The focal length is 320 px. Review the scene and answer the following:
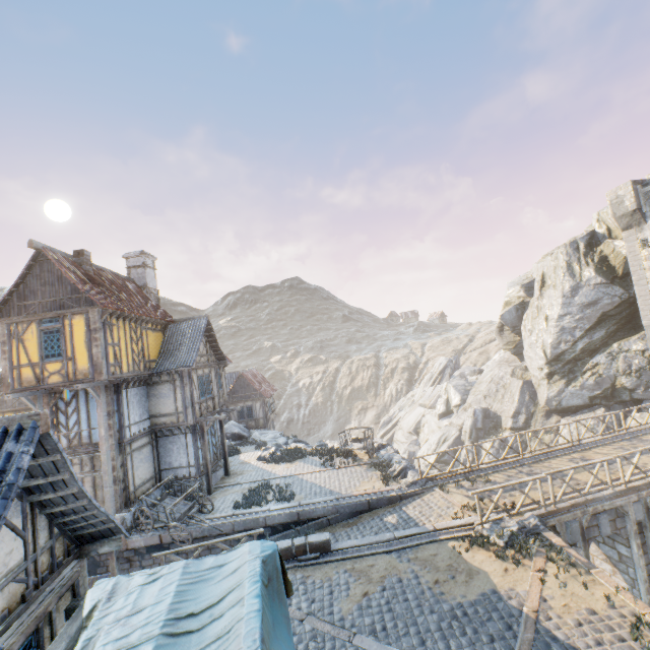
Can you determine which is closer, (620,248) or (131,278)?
(131,278)

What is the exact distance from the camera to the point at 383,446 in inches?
812

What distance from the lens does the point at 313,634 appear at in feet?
26.0

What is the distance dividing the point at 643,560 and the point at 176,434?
68.5 ft

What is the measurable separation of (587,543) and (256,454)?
19.2 meters

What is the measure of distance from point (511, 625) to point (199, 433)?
51.9ft

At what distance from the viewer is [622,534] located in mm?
12008

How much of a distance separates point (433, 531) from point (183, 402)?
1329 cm

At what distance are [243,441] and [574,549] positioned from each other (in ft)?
76.9

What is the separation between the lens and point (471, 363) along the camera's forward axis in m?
56.9

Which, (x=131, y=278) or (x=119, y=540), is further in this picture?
(x=131, y=278)

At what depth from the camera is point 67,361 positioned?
13.5m

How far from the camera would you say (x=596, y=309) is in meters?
25.0

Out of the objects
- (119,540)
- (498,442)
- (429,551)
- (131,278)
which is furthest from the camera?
(498,442)

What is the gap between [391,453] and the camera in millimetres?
19438

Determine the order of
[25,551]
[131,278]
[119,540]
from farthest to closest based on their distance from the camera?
1. [131,278]
2. [119,540]
3. [25,551]

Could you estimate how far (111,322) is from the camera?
47.3 ft

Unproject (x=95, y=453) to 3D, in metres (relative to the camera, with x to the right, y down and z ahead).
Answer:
(-10.05, 5.64, 14.26)

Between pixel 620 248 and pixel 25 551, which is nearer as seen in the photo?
pixel 25 551

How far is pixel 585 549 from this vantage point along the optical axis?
11406mm

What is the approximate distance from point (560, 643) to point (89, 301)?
18230 millimetres

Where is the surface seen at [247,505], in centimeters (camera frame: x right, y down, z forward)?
(-368, 853, 1538)

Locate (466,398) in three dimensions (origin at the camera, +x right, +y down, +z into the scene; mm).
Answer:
(17206, 8942, 39469)
